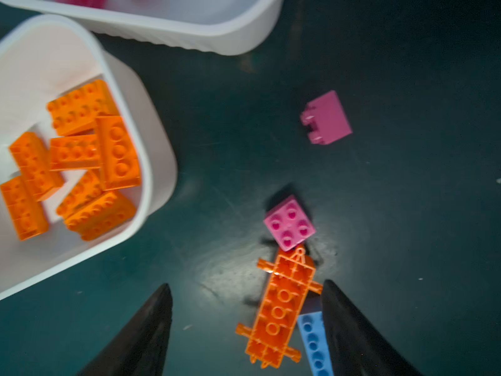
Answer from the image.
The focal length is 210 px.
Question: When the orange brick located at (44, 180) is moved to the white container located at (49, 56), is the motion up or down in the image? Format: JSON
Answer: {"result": "up"}

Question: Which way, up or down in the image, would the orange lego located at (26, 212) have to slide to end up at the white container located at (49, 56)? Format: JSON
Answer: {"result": "up"}

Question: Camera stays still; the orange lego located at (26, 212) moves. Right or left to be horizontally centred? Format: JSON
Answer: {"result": "right"}

